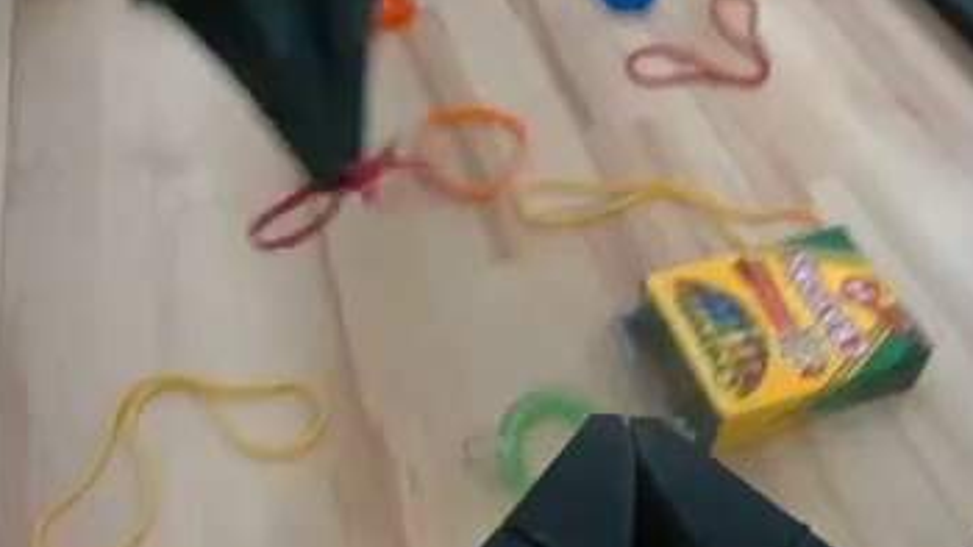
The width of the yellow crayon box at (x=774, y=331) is 7.3 cm.
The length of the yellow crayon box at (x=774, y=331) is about 10.4 cm.
